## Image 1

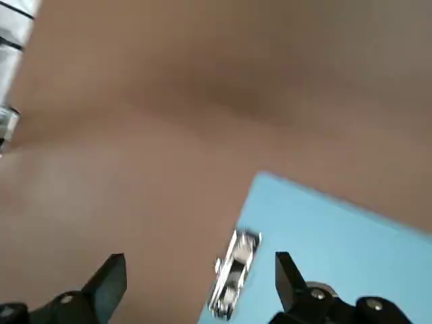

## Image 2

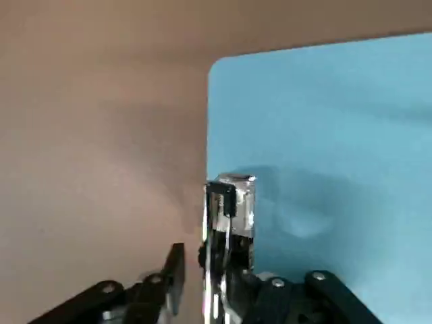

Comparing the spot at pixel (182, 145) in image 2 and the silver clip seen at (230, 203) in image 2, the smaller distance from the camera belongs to the silver clip seen at (230, 203) in image 2.
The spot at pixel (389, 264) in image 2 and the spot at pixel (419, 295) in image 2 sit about 17 mm from each other.
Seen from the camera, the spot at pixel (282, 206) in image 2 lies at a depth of 141 mm.
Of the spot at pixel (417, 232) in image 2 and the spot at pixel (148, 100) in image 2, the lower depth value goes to the spot at pixel (417, 232) in image 2.
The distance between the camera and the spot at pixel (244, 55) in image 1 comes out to 284 mm.
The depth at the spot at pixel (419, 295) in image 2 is 122 mm.
